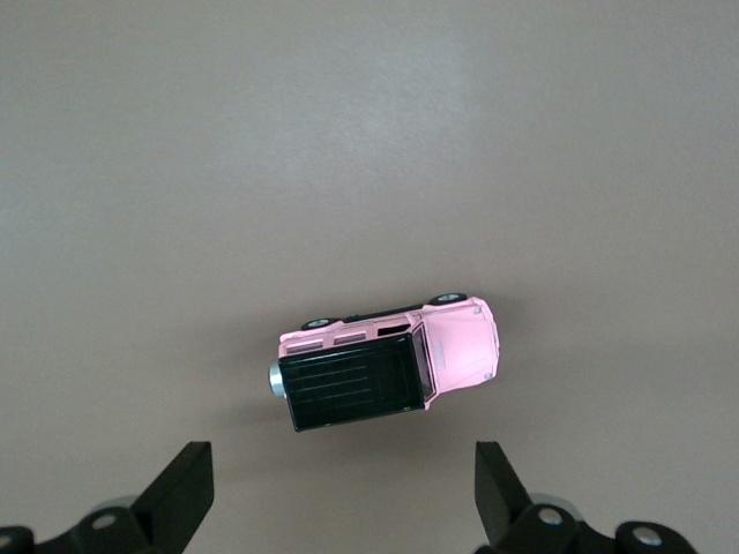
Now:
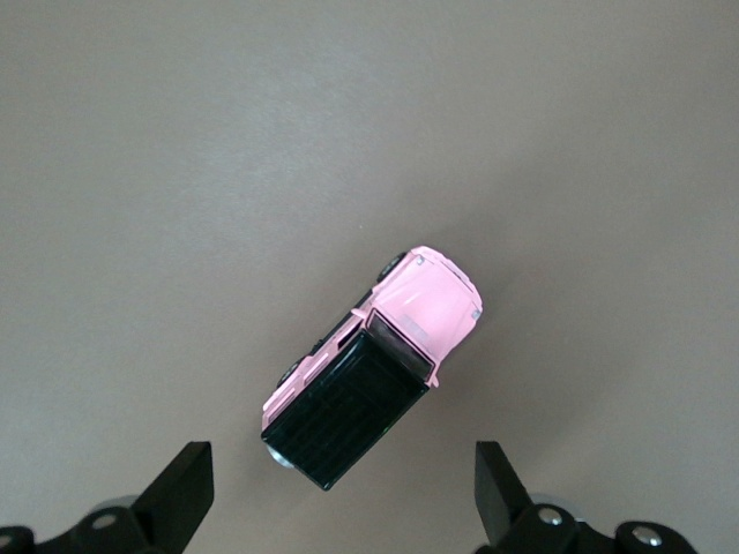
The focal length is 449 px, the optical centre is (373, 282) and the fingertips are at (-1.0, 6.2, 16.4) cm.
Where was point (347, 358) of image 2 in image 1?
[382, 346]
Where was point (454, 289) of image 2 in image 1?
[486, 347]
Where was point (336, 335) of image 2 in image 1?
[378, 321]
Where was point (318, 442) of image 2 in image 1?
[318, 392]
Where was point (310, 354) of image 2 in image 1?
[342, 321]
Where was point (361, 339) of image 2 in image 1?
[402, 340]
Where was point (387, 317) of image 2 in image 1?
[426, 335]
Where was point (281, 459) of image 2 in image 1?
[277, 384]
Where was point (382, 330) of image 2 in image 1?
[417, 342]
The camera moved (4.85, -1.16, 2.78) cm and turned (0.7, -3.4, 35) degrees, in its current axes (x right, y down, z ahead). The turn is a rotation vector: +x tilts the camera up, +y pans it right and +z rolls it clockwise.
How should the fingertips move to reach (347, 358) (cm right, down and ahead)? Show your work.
Same point in image 1: (382, 346)
Lens distortion: small
With the camera's turn undone = (382, 346) rotated by (-0.7, 3.4, -35) degrees = (444, 327)
Shift in x = 444 − 347 = 97 px
Pixels from centre = 444 − 373 = 71 px
Depth = (focal length × move right − pixels from centre × move ahead) / shift = (449 × 4.85 − 71 × 2.78) / 97 = (2177.65 − 197.38) / 97 = 1980.27 / 97 = 20.4 cm
Right of the camera = (x − centre x) × depth / focal length = (347 − 373) × 20.4 / 449 = -1.2 cm
Down from the camera = (y − centre y) × depth / focal length = (358 − 282) × 20.4 / 449 = 3.5 cm
Offset = (right, down, depth) − fingertips = (-1.2, 3.5, 20.4) − (-1.0, 6.2, 16.4) = (-0.2, -2.7, 4.0) cm
Between the fingers? no
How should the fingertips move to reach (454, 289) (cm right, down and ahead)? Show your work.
Same point in image 1: (486, 347)
Lens distortion: small
With the camera's turn undone = (486, 347) rotated by (-0.7, 3.4, -35) degrees = (532, 267)
Shift in x = 532 − 454 = 78 px
Pixels from centre = 532 − 373 = 159 px
Depth = (focal length × move right − pixels from centre × move ahead) / shift = (449 × 4.85 − 159 × 2.78) / 78 = (2177.65 − 442.02) / 78 = 1735.63 / 78 = 22.3 cm
Right of the camera = (x − centre x) × depth / focal length = (454 − 373) × 22.3 / 449 = 4.0 cm
Down from the camera = (y − centre y) × depth / focal length = (289 − 282) × 22.3 / 449 = 0.3 cm
Offset = (right, down, depth) − fingertips = (4.0, 0.3, 22.3) − (-1.0, 6.2, 16.4) = (5.0, -5.9, 5.9) cm
Between the fingers? no
